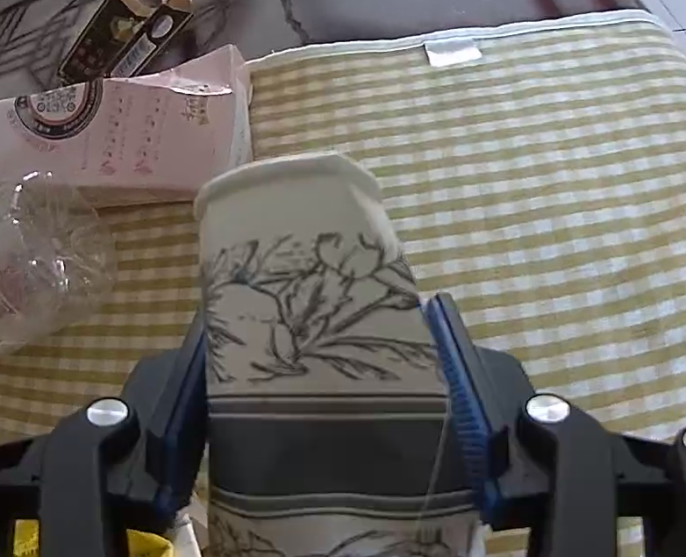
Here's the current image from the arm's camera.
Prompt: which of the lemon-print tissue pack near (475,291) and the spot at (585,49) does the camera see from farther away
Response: The camera can't see the lemon-print tissue pack from here.

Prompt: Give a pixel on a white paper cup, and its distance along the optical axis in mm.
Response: (306,272), 92 millimeters

